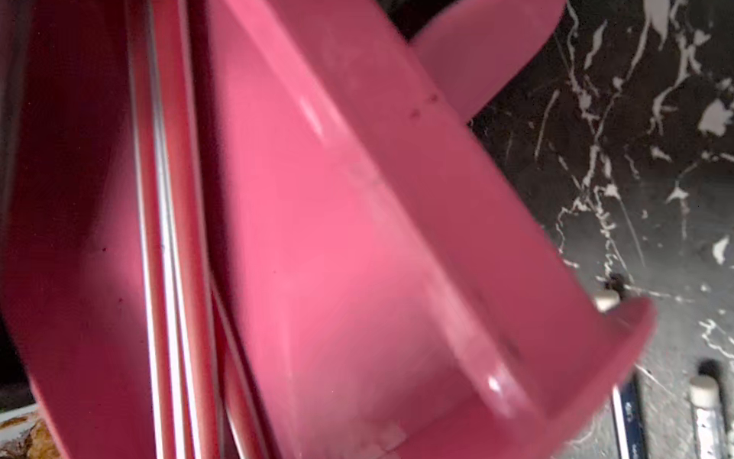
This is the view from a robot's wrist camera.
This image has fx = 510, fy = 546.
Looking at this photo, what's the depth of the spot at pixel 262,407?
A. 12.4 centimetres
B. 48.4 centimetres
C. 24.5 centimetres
A.
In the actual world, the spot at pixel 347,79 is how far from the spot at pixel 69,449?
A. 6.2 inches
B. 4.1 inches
A.
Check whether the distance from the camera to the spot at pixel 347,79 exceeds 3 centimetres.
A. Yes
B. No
A.
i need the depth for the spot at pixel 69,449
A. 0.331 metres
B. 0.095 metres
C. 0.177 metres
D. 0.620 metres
C.
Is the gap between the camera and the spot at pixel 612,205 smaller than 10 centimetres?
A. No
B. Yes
A.
